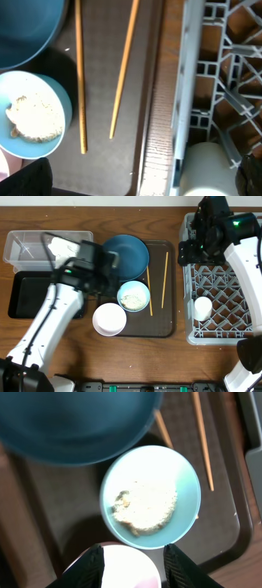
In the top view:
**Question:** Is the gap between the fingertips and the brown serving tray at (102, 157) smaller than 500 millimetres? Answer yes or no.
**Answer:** Yes

